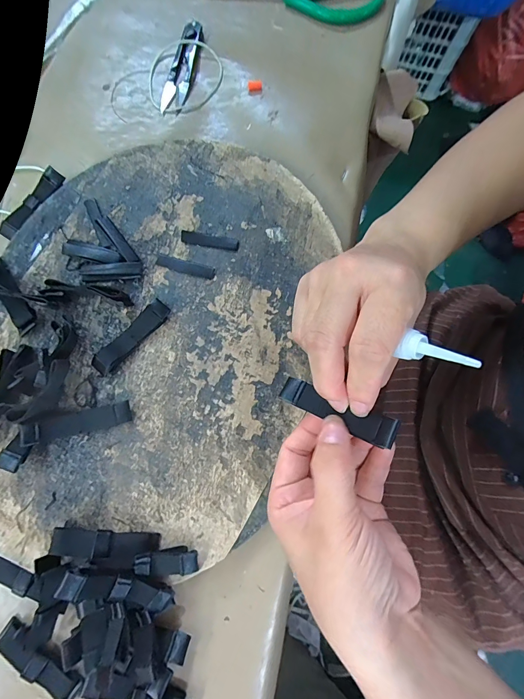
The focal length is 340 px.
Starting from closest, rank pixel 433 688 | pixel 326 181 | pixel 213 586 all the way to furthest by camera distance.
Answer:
1. pixel 433 688
2. pixel 213 586
3. pixel 326 181

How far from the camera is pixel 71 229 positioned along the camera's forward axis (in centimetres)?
27.9

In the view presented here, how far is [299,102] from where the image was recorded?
31.9 centimetres

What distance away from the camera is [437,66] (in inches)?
39.48

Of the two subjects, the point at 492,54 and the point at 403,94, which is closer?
the point at 403,94

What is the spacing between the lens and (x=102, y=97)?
31.7 centimetres

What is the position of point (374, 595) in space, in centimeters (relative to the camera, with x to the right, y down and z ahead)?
(5.2, 11.3, 15.6)

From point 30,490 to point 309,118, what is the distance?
0.385 m

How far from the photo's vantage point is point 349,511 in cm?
16.3

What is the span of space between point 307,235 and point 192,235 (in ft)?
0.312

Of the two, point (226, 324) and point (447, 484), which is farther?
point (447, 484)

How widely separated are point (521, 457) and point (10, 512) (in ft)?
1.295

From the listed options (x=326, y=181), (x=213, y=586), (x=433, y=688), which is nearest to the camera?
(x=433, y=688)

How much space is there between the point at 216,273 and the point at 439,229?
0.164 meters

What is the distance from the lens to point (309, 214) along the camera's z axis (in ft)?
0.945

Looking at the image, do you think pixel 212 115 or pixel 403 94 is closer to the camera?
pixel 212 115

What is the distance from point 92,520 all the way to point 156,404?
0.292 ft

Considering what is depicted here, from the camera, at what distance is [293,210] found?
0.288 meters

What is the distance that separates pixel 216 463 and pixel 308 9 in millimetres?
441

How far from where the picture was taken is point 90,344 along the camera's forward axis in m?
0.261

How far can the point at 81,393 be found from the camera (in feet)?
0.834

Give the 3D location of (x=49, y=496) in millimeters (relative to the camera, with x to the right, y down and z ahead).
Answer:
(-150, 103, 239)

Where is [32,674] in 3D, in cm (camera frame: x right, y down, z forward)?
(-15.1, 21.4, 22.4)
